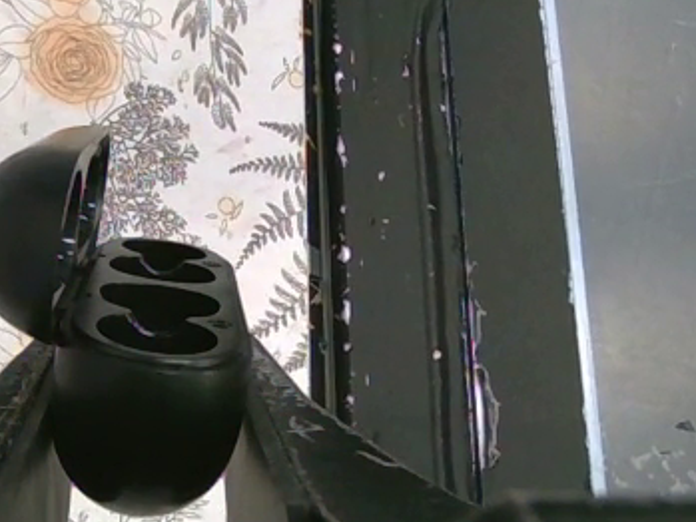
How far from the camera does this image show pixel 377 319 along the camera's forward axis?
1.284ft

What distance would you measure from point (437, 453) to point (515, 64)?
199 millimetres

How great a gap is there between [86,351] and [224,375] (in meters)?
0.02

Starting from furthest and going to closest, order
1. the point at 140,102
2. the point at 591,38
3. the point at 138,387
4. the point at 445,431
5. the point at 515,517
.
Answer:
the point at 591,38 → the point at 445,431 → the point at 140,102 → the point at 138,387 → the point at 515,517

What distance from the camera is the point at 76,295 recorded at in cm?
10.0

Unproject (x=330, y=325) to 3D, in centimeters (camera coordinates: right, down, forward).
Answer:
(-0.9, 2.8, 38.3)

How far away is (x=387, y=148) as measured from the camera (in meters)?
0.41

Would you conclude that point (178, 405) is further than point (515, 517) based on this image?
Yes

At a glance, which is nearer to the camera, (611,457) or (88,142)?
(88,142)

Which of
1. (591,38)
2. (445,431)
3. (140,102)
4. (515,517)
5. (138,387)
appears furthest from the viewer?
(591,38)

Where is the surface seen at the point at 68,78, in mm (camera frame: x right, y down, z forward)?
(-118, -78, 348)

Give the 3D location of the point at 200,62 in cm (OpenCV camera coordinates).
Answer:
(-6.6, -8.9, 37.9)

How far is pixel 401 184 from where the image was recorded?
412 millimetres

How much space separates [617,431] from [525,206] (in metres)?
0.11

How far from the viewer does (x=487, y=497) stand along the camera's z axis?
15.54 inches

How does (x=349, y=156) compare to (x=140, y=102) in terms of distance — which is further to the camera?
(x=349, y=156)

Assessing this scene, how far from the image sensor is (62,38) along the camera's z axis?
1.151 feet

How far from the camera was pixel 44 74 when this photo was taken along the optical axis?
343 millimetres

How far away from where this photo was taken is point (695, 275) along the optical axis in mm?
481

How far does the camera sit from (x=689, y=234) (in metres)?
0.48

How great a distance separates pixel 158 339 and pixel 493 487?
0.32 m

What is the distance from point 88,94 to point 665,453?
1.039ft
